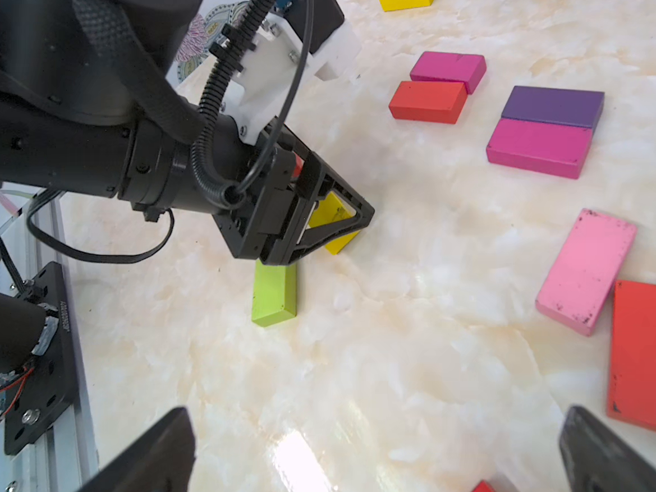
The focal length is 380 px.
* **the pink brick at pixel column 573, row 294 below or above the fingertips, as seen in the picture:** above
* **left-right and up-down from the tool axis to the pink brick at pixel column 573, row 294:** 10.3 cm to the right, 3.4 cm down
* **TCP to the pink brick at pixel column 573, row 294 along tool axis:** 9.9 cm
